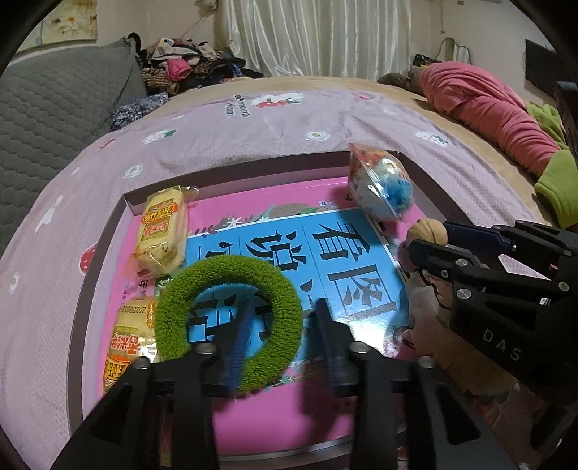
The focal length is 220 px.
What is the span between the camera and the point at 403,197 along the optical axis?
146 mm

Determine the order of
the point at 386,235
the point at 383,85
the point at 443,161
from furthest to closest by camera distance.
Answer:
the point at 383,85 → the point at 443,161 → the point at 386,235

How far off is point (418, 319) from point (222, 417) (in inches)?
4.65

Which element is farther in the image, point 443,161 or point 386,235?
point 443,161

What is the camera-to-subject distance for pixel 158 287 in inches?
5.73

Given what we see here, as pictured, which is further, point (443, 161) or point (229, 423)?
point (443, 161)

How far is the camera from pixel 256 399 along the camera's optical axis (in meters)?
0.098

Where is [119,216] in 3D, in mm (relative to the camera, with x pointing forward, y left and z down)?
(172, 163, -31)

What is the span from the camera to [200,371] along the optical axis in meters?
0.062

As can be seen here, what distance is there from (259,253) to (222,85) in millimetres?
1275

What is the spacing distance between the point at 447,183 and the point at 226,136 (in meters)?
0.319

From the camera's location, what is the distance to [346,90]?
23.37 inches

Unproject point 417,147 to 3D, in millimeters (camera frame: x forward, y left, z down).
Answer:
(275, -203, -155)

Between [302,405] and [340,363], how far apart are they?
5.0 centimetres

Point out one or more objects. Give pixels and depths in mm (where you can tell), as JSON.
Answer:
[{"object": "blue-and-pink book", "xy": [325, 253], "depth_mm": 160}, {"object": "curtains", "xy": [325, 36]}, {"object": "green ring", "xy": [229, 318]}]

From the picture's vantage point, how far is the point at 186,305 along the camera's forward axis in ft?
0.351

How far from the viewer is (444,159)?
0.832ft

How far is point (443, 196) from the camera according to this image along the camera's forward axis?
0.166 meters
